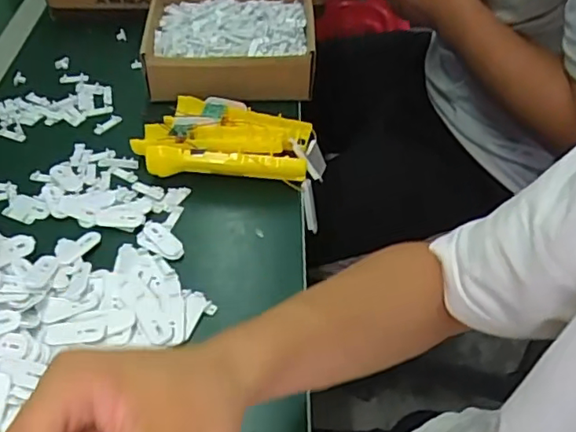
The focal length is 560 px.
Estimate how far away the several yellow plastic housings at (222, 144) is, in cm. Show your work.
Edge pixels: (132, 139), (310, 146)
Physical span ≈ 19.9 cm
Span in pixels = √((310 − 132)² + (146 − 139)²) = 178 px
Depth = focal length × physical span ÷ span in pixels = 560 × 19.9 ÷ 178 = 62.6 cm
